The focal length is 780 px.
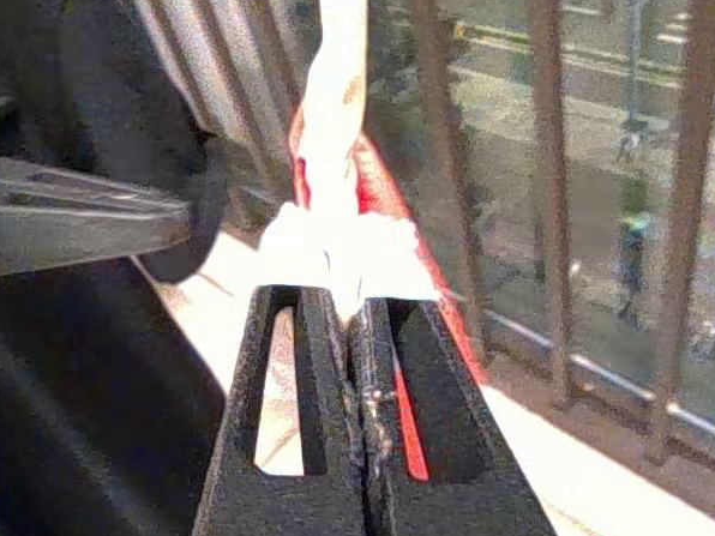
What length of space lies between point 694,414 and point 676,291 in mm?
224

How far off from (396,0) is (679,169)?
321mm

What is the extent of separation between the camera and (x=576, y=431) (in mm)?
1006

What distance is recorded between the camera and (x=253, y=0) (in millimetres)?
970

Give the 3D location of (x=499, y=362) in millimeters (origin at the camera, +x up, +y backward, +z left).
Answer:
(-129, -1084, -186)

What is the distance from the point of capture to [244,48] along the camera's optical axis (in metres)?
1.06

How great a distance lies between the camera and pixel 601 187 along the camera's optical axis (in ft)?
2.54

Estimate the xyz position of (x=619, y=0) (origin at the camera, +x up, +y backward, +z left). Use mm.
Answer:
(207, -628, -199)

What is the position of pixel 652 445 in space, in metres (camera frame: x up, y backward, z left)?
(-0.202, -0.926, -0.328)

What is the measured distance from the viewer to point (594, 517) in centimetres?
95.4

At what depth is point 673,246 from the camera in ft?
2.40

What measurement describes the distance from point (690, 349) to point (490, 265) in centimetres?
26.0

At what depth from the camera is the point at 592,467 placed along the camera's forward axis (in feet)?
3.25

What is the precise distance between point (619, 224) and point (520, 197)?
4.76 inches

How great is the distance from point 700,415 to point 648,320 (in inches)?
5.28

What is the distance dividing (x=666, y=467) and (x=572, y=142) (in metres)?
0.41

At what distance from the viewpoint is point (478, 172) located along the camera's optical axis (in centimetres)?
90.2

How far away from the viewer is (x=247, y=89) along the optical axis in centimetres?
112.5
